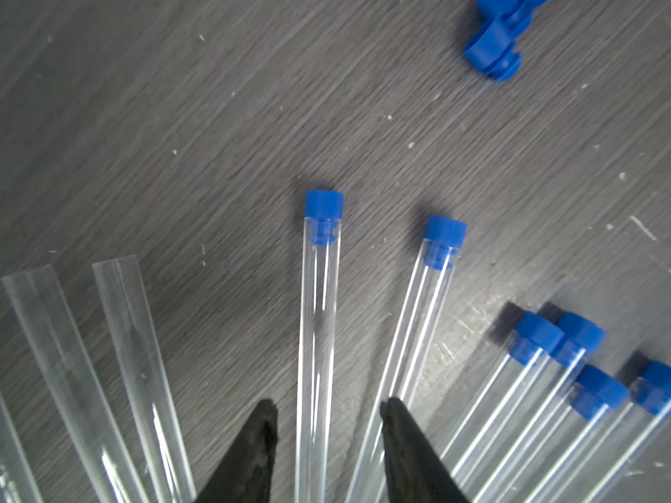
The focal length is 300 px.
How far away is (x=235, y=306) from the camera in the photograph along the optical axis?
131mm

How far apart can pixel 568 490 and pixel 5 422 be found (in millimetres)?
267

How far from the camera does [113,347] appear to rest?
5.04 inches

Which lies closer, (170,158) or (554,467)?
(170,158)

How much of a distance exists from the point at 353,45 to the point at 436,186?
0.066m

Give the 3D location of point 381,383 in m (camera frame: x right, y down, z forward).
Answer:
(0.021, 0.057, 0.141)

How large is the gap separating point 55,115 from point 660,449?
31.4cm

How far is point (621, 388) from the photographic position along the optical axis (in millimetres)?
137

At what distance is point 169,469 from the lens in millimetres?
136

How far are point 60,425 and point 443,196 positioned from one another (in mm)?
197

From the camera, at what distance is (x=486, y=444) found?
14.9cm

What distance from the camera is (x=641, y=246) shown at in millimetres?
146

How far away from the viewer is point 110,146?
120 mm

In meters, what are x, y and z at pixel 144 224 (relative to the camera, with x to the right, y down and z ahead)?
(-0.082, -0.011, 0.124)

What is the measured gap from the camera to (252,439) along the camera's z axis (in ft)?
0.241

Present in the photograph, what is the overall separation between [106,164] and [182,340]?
7.7 cm

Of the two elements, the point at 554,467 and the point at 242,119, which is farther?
the point at 554,467

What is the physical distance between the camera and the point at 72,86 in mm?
116

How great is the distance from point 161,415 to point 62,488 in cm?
5.7

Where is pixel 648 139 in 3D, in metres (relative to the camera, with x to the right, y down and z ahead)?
(0.138, -0.046, 0.141)
